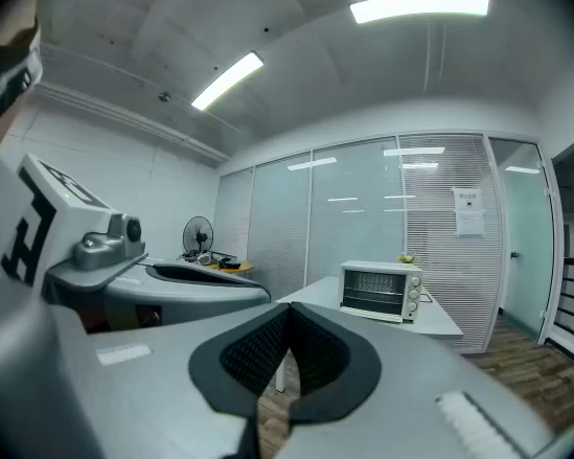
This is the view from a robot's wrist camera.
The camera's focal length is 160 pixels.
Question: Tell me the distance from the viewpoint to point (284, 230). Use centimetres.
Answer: 218.5 centimetres.

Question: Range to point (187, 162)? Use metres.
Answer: 2.862 metres.

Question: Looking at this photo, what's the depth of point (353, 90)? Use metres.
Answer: 1.726 metres.

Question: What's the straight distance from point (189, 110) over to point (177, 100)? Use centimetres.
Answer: 75.2 centimetres.

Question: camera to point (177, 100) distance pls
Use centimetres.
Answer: 165.3 centimetres.

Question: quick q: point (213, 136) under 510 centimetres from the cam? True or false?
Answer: True.

